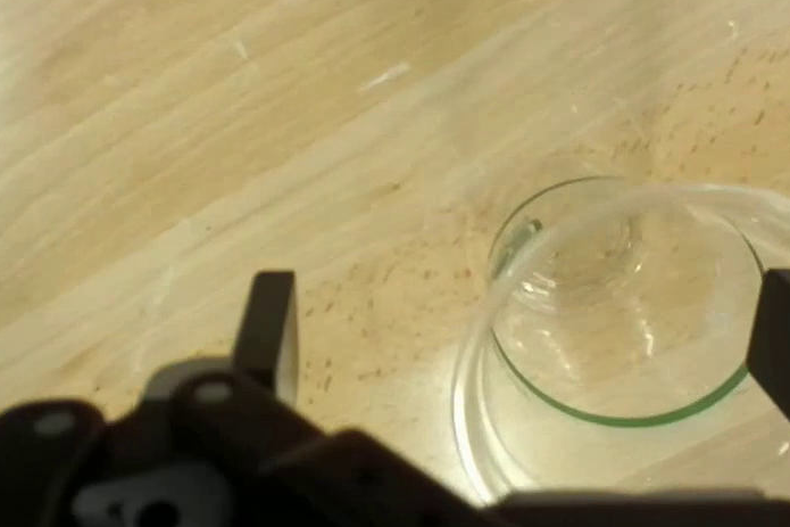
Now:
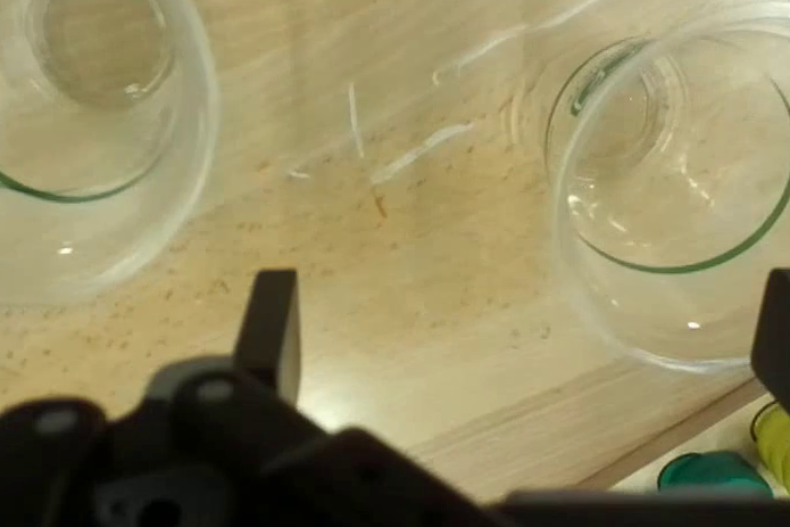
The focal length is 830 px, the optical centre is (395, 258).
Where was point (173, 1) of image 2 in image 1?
out of view
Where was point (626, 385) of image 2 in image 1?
out of view
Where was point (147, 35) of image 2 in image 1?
out of view
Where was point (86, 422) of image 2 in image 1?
on the gripper
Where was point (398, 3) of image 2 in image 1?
out of view
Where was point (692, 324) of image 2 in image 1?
out of view
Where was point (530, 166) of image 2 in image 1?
out of view
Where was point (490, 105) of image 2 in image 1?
out of view
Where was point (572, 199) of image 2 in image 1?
out of view
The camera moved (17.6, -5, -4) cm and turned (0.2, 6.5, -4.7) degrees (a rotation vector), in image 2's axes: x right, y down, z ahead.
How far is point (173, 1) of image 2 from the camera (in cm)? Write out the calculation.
Match in image 1: out of view, so can't triangulate
Depth by eye: about 27.7 cm
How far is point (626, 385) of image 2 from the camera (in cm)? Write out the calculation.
Match in image 1: out of view, so can't triangulate
Depth by eye: about 35.3 cm
